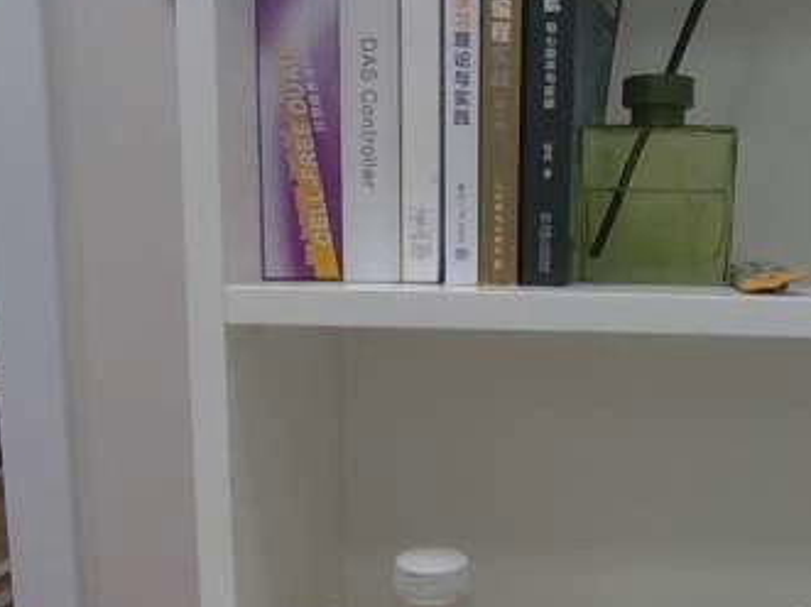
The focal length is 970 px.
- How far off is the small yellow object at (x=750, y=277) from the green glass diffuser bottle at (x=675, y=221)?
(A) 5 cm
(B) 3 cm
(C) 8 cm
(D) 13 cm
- (C)
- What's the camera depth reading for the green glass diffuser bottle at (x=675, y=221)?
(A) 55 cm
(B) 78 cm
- (A)
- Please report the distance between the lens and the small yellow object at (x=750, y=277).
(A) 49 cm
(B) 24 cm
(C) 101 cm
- (A)
